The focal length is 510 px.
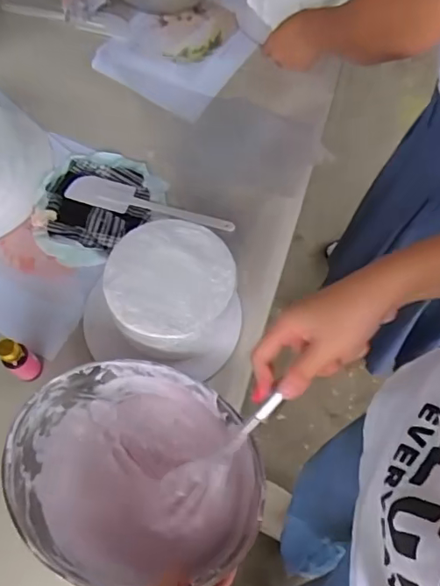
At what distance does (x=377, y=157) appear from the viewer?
55.50 inches

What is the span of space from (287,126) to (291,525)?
29.36 inches

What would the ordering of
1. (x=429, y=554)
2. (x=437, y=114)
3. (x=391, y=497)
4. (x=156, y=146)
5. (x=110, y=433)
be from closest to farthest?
(x=429, y=554) < (x=391, y=497) < (x=110, y=433) < (x=437, y=114) < (x=156, y=146)

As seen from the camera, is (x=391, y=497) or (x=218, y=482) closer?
(x=391, y=497)

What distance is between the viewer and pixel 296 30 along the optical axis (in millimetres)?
703

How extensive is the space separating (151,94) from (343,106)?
59.8 cm

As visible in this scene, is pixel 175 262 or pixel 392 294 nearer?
pixel 392 294

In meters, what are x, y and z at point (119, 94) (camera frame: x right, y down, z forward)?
(-0.151, -0.296, 0.782)

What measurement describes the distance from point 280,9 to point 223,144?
26.3 cm

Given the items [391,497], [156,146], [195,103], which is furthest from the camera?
[195,103]

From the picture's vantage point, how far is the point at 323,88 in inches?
32.06

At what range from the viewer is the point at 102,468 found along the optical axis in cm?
52.9

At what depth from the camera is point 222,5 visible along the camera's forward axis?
90.3 centimetres

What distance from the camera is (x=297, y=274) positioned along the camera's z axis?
163.4 centimetres

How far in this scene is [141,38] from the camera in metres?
0.849

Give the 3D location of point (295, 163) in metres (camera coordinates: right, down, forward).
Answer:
(0.108, -0.185, 0.759)

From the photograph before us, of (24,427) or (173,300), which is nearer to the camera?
(24,427)

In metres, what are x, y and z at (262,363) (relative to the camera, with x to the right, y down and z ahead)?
(0.036, 0.060, 0.440)

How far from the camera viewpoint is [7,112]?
76.3 cm

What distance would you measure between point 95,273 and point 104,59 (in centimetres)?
36.3

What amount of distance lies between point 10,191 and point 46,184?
0.051 meters

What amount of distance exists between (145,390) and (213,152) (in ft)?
1.172

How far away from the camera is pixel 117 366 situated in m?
0.551
